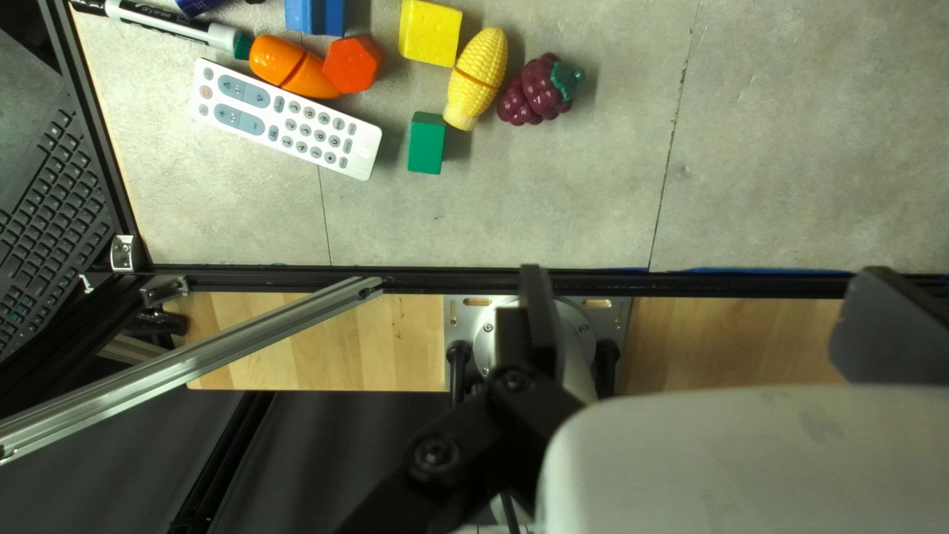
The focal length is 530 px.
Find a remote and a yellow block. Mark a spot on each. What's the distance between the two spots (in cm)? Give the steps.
Remote: pixel (238, 104), depth ≈ 41.7 cm
Yellow block: pixel (430, 24), depth ≈ 38.3 cm
Difference in the image plane ≈ 16.1 cm
Depth difference = 41.7 - 38.3 = 3.4 cm
Distance = √(difference in the image plane² + depth difference²) = √(16.1² + 3.4²) = 16.5 cm
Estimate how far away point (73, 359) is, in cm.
38.7
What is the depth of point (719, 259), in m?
0.51
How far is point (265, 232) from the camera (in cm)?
49.4
